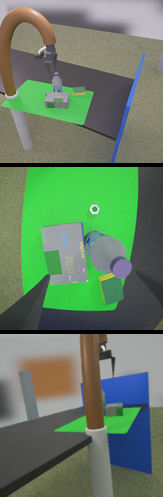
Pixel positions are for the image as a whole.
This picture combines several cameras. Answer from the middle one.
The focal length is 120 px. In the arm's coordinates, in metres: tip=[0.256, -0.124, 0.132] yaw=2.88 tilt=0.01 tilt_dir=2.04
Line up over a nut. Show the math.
Nut: pixel (96, 207)
Spot straight below the gripper: (81, 244)
Gap right in the picture ~ 0.046 m
Gap up in the picture ~ 0.096 m
Picture right, in the arm's axes = (cos(yaw), sin(yaw)) = (cos(2.88), sin(2.88)) = (-0.966, 0.259)
Picture up, in the arm's axes = (-sin(yaw), cos(yaw)) = (-0.259, -0.966)
Move = gap right * picture right + gap up * picture up = 0.046 * (-0.966, 0.259) + 0.096 * (-0.259, -0.966) = (-0.069, -0.081) m
New position = tip + move = (0.256, -0.124) + (-0.069, -0.081) = (0.187, -0.205) m
Distance to move = sqrt((-0.069)**2 + (-0.081)**2) = 0.106 m
Lined up before the move (within 0.02 m)? 0.106 >= 0.02, so no
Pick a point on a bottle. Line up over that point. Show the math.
Bottle: pixel (107, 254)
Spot straight below the gripper: (81, 244)
Gap right in the picture ~ 0.030 m
Gap up in the picture ~ 0.007 m (measured parallel to the ground, though from here the point appears below the landing spot)
Picture right, in the arm's axes = (cos(yaw), sin(yaw)) = (cos(2.88), sin(2.88)) = (-0.966, 0.259)
Picture up, in the arm's axes = (-sin(yaw), cos(yaw)) = (-0.259, -0.966)
Move = gap right * picture right + gap up * picture up = 0.030 * (-0.966, 0.259) + 0.007 * (-0.259, -0.966) = (-0.031, 0.001) m
New position = tip + move = (0.256, -0.124) + (-0.031, 0.001) = (0.225, -0.123) m
Distance to move = sqrt((-0.031)**2 + 0.001**2) = 0.031 m
Lined up before the move (within 0.02 m)? 0.031 >= 0.02, so no
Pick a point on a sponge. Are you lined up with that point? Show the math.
Sponge: pixel (111, 288)
Spot straight below the gripper: (81, 244)
Gap right in the picture ~ 0.098 m
Gap up in the picture ~ -0.148 m
Picture right, in the arm's axes = (cos(yaw), sin(yaw)) = (cos(2.88), sin(2.88)) = (-0.966, 0.259)
Picture up, in the arm's axes = (-sin(yaw), cos(yaw)) = (-0.259, -0.966)
Move = gap right * picture right + gap up * picture up = 0.098 * (-0.966, 0.259) + (-0.148) * (-0.259, -0.966) = (-0.056, 0.168) m
New position = tip + move = (0.256, -0.124) + (-0.056, 0.168) = (0.200, 0.044) m
Distance to move = sqrt((-0.056)**2 + 0.168**2) = 0.177 m
Lined up (within 0.02 m)? 0.177 >= 0.02, so no
